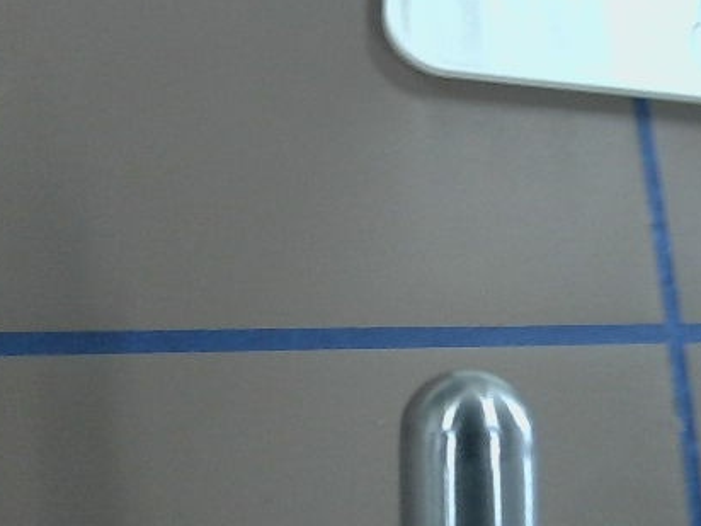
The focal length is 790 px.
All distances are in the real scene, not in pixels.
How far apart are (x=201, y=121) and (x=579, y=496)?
23.8cm

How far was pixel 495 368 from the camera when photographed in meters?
0.354

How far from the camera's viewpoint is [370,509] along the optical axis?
33.6 centimetres

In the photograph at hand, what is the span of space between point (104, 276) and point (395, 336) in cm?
12.7

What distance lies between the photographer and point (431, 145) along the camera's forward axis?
374 mm

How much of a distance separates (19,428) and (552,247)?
241 mm

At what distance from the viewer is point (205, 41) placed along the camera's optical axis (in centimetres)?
37.3

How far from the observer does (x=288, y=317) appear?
13.75 inches

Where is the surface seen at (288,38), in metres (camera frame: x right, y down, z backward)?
(-0.030, -0.107, -0.378)

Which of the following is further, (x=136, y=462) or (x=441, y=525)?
(x=136, y=462)

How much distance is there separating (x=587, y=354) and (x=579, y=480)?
0.184 feet

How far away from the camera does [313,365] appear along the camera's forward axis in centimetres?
34.6

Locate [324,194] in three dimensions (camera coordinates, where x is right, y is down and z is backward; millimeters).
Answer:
(-12, -31, -363)

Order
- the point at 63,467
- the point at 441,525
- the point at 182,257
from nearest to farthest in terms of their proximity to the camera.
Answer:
1. the point at 441,525
2. the point at 63,467
3. the point at 182,257

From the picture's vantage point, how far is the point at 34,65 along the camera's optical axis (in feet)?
1.184

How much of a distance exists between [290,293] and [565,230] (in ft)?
0.440

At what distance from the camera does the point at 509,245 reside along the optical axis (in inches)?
14.48

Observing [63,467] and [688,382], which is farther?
[688,382]

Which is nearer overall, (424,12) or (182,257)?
(182,257)

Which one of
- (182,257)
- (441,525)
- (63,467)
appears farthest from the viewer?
(182,257)

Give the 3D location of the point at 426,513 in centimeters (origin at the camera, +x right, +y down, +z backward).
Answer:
(1.1, 3.6, -11.5)

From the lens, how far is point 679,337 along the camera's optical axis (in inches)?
14.43

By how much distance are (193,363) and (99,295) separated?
1.91 inches
